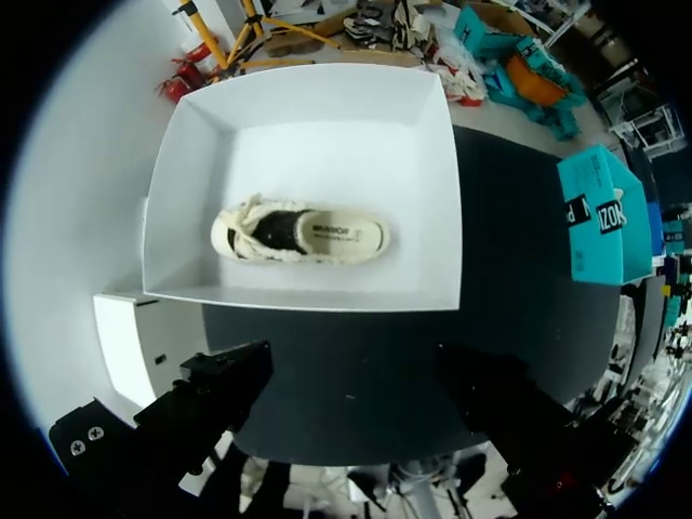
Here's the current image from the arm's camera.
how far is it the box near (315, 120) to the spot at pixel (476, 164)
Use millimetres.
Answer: 299
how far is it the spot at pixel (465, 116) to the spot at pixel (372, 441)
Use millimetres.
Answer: 1627
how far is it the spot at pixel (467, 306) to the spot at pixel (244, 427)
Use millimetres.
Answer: 496
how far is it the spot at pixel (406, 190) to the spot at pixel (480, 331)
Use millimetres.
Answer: 274
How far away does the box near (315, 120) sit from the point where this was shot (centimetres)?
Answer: 34
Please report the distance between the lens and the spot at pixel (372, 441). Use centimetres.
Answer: 35
